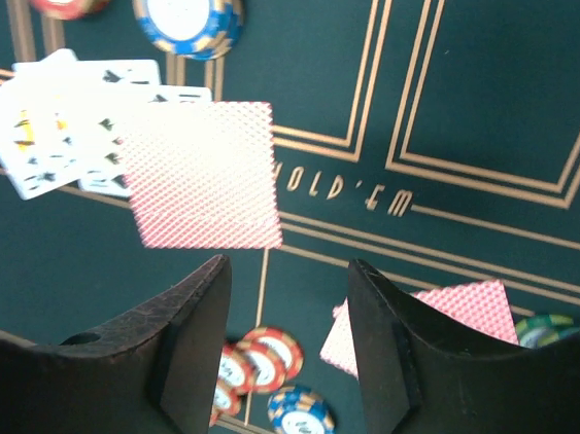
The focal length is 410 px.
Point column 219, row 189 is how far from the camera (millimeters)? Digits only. 217
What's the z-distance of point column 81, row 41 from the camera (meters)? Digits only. 0.205
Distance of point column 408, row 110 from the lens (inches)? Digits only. 6.8
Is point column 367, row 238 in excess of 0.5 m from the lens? No.
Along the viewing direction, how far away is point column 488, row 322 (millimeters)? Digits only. 198
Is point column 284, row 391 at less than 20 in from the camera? Yes.
